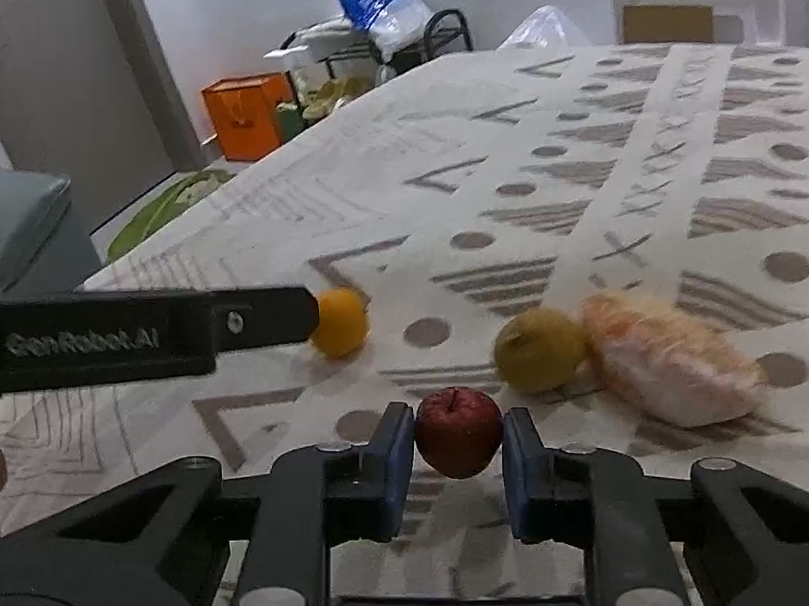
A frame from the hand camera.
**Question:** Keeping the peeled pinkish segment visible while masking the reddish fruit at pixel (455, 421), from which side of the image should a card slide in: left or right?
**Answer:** left

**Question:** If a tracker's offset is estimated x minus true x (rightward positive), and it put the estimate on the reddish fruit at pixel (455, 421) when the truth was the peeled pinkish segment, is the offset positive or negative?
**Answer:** negative

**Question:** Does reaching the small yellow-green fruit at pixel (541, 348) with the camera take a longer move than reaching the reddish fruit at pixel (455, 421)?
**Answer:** yes

